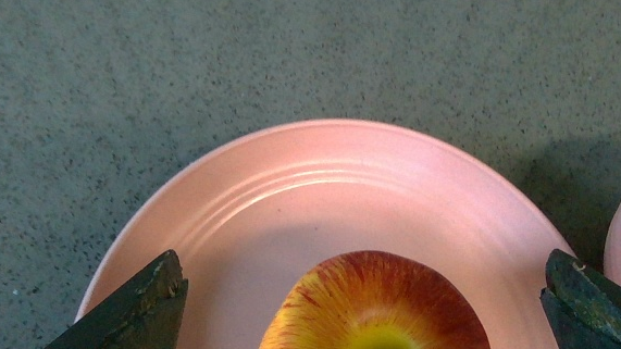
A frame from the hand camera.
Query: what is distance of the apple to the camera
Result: 0.118 metres.
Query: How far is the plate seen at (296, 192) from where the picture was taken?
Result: 0.205 metres.
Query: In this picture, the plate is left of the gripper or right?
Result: Left.
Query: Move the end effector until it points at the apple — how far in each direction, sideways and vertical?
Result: 0.008 metres right, 0.032 metres down.
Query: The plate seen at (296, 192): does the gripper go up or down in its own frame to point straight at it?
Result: Down.
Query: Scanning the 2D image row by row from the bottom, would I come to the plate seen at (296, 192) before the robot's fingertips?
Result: No.
